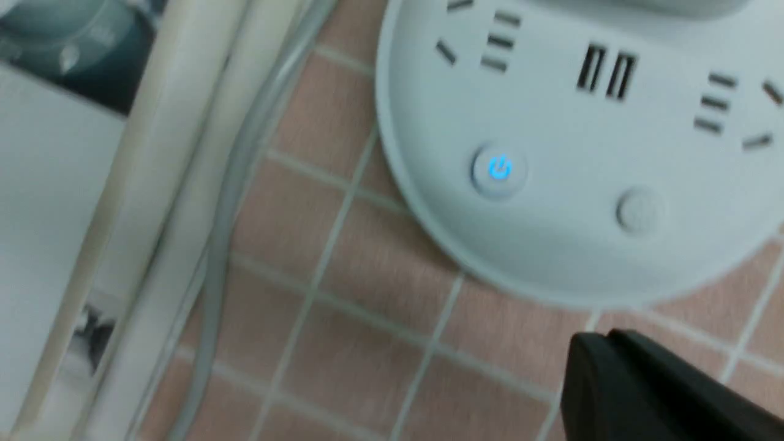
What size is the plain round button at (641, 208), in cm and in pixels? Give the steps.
Actual span ≈ 1.3 cm
Endpoints: (635, 234), (646, 189)
Apparent span = √((646 - 635)² + (234 - 189)²) = 46 px
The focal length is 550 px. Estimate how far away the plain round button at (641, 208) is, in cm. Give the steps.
Depth = focal length · actual span / apparent span = 550 · 1.3 / 46 = 15.5 cm
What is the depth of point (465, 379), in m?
0.201
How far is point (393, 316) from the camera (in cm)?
20.2
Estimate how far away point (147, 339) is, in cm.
20.2
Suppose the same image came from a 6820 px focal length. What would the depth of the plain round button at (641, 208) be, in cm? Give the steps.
Depth = focal length · actual span / apparent span = 6820 · 1.3 / 46 = 192.7 cm
